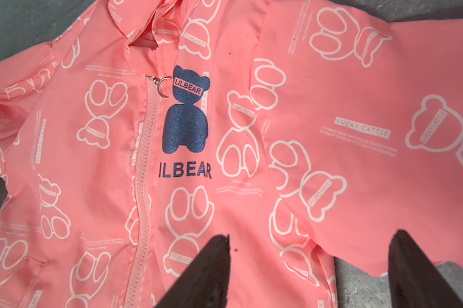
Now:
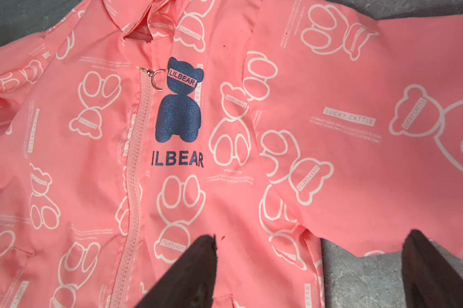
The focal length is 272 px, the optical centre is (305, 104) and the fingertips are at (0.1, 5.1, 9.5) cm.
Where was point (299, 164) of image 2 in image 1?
[310, 178]
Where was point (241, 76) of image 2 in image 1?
[248, 84]
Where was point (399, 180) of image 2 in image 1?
[417, 197]
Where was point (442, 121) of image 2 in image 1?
out of view
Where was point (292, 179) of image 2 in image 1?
[303, 193]
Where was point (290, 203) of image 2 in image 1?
[302, 217]
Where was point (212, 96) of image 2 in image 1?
[218, 105]
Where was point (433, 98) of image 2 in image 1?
[454, 110]
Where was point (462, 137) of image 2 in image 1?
out of view
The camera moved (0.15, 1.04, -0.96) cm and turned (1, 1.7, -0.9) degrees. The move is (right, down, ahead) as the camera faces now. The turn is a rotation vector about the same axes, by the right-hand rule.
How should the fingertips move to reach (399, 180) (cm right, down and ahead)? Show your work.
Match in image 1: (417, 197)
Lens distortion: small
Without the rotation = (417, 197) rotated by (-1, -1.7, 0.9) degrees = (407, 203)
Disparity in y = 203 - 180 = 23 px
Pixels from centre = 203 - 104 = 99 px
Depth = (focal length * move down - pixels from centre * move ahead) / disparity = (272 * 1.04 - 99 * (-0.96)) / 23 = (282.88 - (-95.04)) / 23 = 377.92 / 23 = 16.4 cm
Right of the camera: about 5.7 cm
Down from the camera: about 4.3 cm
Offset = (right, down, depth) - fingertips = (5.7, 4.3, 16.4) - (0.1, 5.1, 9.5) = (5.6, -0.8, 6.9) cm
Would closing now pinch that exact spot? no
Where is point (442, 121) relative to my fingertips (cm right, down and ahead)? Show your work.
Match in image 1: out of view, so can't triangulate
Depth by eye: about 16.9 cm
Right of the camera = (x - centre x) * depth / focal length = (442 - 305) * 16.9 / 272 = 8.5 cm
Down from the camera = (y - centre y) * depth / focal length = (121 - 104) * 16.9 / 272 = 1.1 cm
Offset = (right, down, depth) - fingertips = (8.5, 1.1, 16.9) - (0.1, 5.1, 9.5) = (8.4, -4.0, 7.4) cm
Would closing now pinch that exact spot? no
